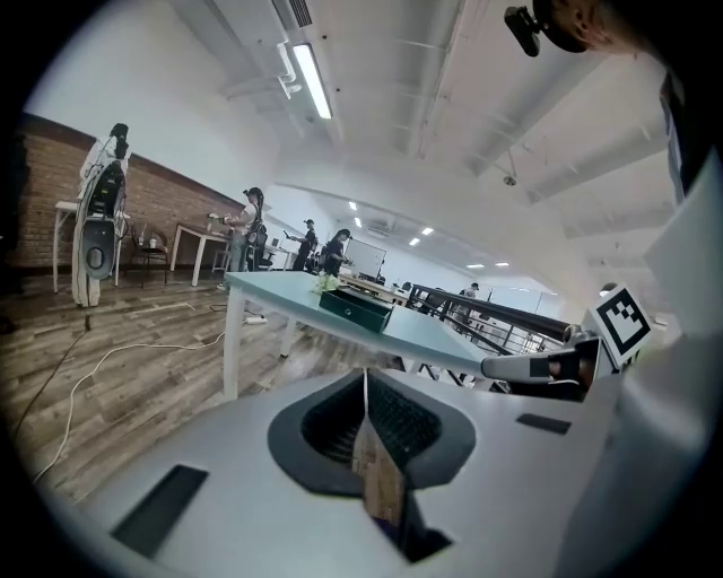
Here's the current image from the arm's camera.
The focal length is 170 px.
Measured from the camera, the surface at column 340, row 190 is 2.97 metres away.
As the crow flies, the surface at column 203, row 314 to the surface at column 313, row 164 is 3.30 metres.
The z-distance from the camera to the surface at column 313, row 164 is 2.98 metres.
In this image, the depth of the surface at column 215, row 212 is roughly 2.26 metres.
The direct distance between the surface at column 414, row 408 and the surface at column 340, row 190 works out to 3.51 metres.
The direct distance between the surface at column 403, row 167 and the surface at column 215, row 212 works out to 3.51 metres.
